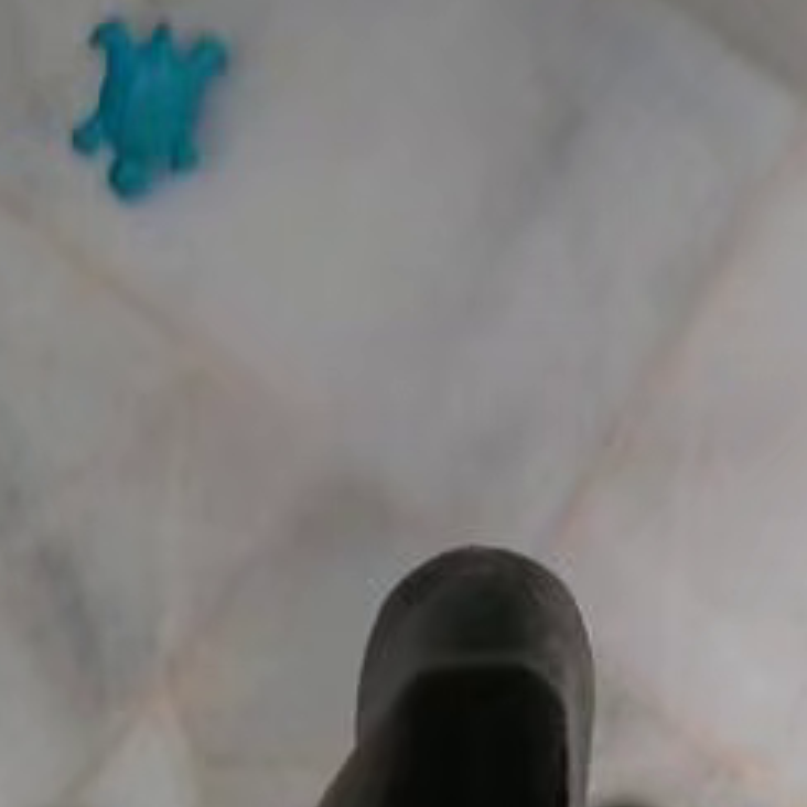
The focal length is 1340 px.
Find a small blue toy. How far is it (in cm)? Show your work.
Location: (150, 97)
Edge pixels: (132, 201), (163, 28)
Span in the image = √((163 − 132)² + (201 − 28)²) = 176 px
Physical span ≈ 8.9 cm
Distance from the camera = focal length × physical span / span in the image = 1340 × 8.9 / 176 = 67.8 cm
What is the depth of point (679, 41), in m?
0.677
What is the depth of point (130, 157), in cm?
66.5
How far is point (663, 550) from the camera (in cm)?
64.6
